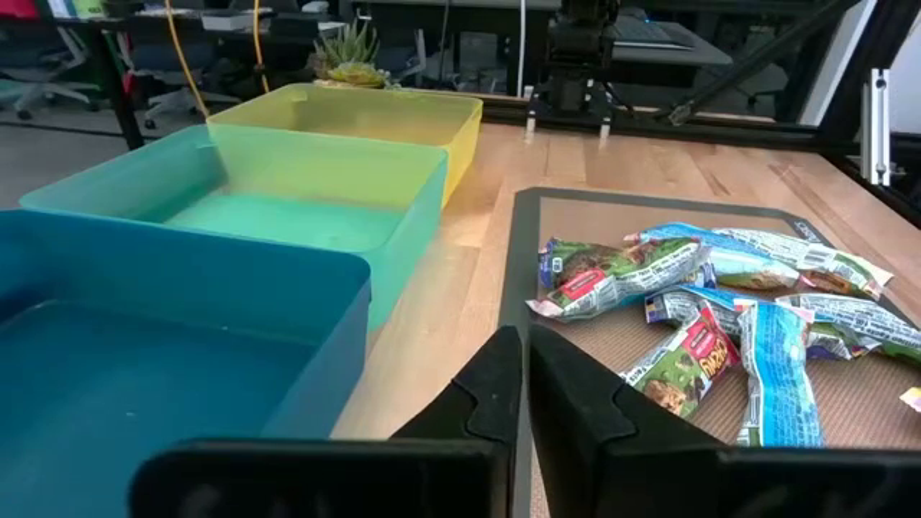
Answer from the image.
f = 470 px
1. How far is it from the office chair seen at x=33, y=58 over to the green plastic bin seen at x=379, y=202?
4532mm
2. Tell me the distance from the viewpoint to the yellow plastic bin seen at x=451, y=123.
581mm
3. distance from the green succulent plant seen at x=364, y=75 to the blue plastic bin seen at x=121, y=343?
474mm
